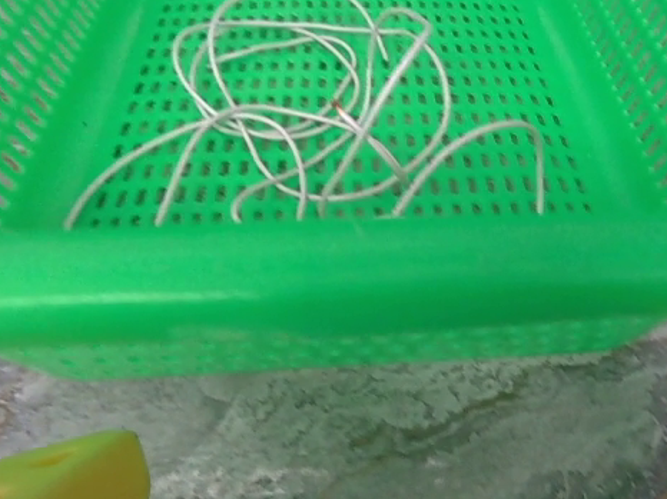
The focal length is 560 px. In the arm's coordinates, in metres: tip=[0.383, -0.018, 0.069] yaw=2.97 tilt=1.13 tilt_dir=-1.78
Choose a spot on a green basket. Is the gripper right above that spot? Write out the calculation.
Green basket: pixel (385, 270)
Spot straight below the gripper: (421, 453)
Error right in the image ≈ -0.007 m
Error up in the image ≈ 0.006 m
Image right, in the arm's axes = (cos(yaw), sin(yaw)) = (cos(2.97), sin(2.97)) = (-0.985, 0.171)
Image up, in the arm's axes = (-sin(yaw), cos(yaw)) = (-0.171, -0.985)
Move = error right · image right + error up · image up = -0.007 · (-0.985, 0.171) + 0.006 · (-0.171, -0.985) = (0.006, -0.007) m
Target = tip + move = (0.383, -0.018) + (0.006, -0.007) = (0.389, -0.025) m
Length of the move = √(0.006² + (-0.007)²) = 0.009 m
Lined up (within 0.02 m)? 0.009 < 0.02, so yes
